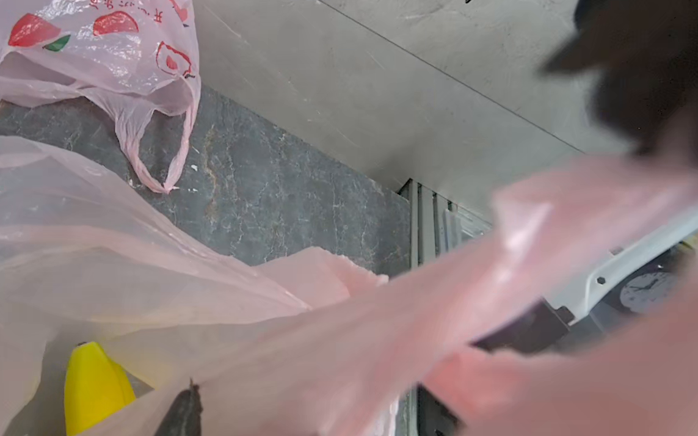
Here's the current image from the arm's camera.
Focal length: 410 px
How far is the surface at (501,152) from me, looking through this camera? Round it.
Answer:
About 72 cm.
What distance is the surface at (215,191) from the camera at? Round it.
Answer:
About 49 cm.
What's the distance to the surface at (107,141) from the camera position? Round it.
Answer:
About 44 cm.
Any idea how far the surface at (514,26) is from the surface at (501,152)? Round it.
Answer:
About 19 cm.
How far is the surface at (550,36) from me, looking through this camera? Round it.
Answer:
About 61 cm.
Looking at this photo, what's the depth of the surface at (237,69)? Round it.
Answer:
About 67 cm.
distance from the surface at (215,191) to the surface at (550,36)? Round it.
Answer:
About 49 cm.
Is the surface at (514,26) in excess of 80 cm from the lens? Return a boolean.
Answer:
False
